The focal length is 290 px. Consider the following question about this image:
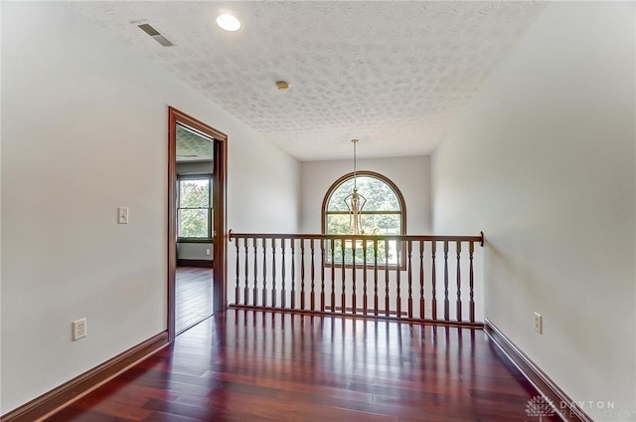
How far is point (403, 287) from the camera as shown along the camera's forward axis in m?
5.76

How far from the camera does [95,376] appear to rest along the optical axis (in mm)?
1836

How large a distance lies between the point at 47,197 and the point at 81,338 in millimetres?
874

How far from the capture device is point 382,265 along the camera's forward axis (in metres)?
5.90

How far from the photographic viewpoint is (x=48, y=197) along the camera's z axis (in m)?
1.60

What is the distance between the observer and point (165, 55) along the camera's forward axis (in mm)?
2215

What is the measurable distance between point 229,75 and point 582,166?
251 cm

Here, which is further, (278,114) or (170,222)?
(278,114)

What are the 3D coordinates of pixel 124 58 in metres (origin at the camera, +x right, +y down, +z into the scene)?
(-1.38, -1.09, 2.09)

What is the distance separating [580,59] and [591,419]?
1.69 m

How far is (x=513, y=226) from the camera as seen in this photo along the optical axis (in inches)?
84.6

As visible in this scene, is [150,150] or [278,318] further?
[278,318]

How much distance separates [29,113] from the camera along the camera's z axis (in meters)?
1.52

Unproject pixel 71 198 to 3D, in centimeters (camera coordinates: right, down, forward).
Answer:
(-145, -7, 172)

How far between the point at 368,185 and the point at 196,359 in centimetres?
470

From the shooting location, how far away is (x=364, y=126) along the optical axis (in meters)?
3.93

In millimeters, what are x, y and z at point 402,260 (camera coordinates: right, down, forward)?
(1667, 965, 5727)

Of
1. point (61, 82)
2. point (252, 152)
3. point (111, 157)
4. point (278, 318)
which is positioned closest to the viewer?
point (61, 82)

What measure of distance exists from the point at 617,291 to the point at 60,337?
2790 mm

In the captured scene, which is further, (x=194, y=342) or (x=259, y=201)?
(x=259, y=201)

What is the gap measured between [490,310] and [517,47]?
6.97ft

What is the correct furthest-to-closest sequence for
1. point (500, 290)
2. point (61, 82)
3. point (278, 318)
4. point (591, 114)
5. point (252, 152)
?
point (252, 152) > point (278, 318) > point (500, 290) > point (61, 82) > point (591, 114)

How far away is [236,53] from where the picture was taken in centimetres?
218
